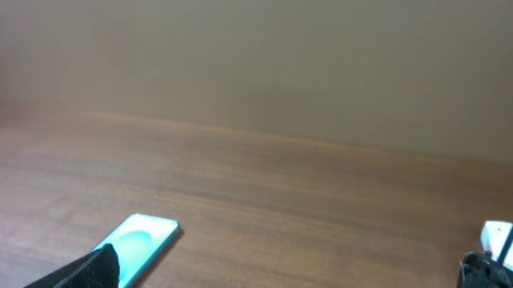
Is the gap between the fingertips and the phone smaller than 20 cm?
no
